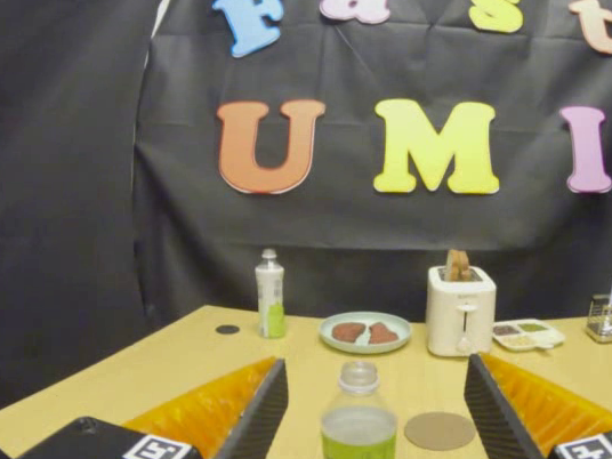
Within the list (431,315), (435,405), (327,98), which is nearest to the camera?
(435,405)

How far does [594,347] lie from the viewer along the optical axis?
0.557 metres

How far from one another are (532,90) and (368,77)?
1.633 feet

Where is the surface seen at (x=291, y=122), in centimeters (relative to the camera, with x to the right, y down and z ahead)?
(-4.9, -34.4, 100.7)

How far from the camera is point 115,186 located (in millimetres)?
958

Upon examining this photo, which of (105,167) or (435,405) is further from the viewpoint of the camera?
(105,167)

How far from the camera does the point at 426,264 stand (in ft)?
3.047

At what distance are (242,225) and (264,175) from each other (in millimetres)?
170

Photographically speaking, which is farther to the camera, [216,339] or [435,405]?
[216,339]

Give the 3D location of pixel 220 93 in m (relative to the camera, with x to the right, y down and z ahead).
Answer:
(-0.282, -0.474, 1.051)

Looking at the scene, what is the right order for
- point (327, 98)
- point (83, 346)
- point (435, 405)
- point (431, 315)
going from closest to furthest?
point (435, 405) < point (431, 315) < point (83, 346) < point (327, 98)

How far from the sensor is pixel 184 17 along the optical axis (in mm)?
1029

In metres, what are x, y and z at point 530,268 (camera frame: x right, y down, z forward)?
(0.605, 0.132, 0.868)

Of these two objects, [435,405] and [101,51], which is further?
[101,51]

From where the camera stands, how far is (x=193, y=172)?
3.378ft

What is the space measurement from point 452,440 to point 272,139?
3.036 ft

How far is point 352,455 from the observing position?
22.3cm

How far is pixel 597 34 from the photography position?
2.557 feet

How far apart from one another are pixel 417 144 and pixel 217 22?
845mm

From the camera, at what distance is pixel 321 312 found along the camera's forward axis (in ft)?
3.233

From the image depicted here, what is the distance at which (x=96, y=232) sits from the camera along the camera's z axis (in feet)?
2.942

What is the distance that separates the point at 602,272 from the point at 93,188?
1.476m

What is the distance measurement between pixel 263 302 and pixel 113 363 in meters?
0.361
